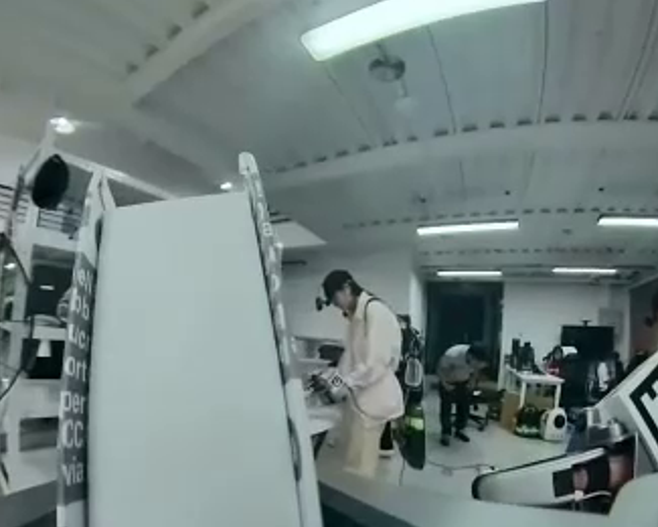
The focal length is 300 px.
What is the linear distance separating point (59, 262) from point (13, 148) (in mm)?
6444

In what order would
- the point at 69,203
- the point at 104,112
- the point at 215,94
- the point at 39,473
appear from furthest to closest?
the point at 215,94, the point at 104,112, the point at 69,203, the point at 39,473

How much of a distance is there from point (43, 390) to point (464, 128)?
144.58 inches

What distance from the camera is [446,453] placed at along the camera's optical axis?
10.236ft

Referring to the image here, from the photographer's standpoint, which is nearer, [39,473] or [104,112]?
[39,473]

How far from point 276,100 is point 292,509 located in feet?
8.901

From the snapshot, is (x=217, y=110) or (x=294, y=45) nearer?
(x=294, y=45)

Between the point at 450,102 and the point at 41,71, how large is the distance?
9.598 ft

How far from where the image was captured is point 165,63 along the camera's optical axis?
165.6cm

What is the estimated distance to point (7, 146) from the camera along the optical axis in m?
4.195

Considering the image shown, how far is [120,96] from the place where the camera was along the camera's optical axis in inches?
72.18

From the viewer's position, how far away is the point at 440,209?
14.447 feet

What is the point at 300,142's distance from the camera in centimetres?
298.0

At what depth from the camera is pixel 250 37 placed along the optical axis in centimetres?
176.0

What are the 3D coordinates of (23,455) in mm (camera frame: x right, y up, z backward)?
(-1723, -1141, -969)

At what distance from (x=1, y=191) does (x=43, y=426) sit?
6573 mm

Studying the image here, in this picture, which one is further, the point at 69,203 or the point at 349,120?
the point at 349,120

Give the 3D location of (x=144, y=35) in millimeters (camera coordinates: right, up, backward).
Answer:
(-1021, 1546, -1545)

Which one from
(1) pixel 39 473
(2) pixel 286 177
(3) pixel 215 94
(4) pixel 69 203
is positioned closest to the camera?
(1) pixel 39 473

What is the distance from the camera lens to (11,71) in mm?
1098

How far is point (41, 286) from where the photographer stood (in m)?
1.421

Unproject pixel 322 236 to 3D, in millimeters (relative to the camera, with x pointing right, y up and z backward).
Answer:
(-88, 431, -5013)

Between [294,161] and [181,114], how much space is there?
128.4 cm
